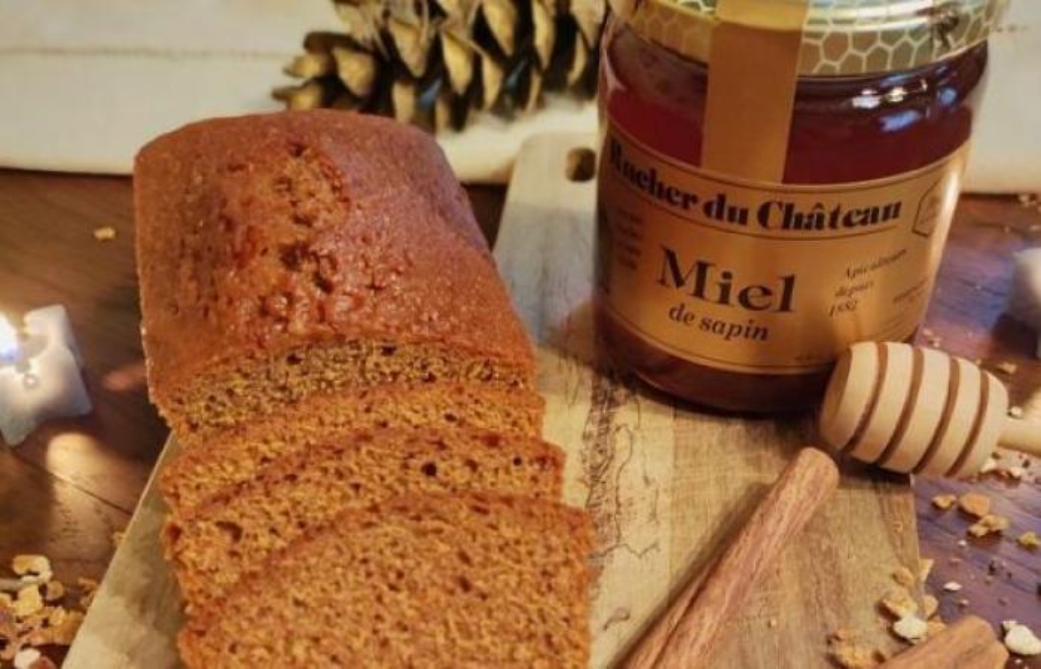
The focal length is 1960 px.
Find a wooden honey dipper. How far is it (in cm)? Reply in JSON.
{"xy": [919, 411], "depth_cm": 46.5}
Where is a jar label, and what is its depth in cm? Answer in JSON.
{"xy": [766, 259], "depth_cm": 46.1}
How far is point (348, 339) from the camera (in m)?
0.446
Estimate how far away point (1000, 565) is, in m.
0.470
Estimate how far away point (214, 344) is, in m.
0.443
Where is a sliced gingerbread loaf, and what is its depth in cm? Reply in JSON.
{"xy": [310, 265], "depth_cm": 45.1}
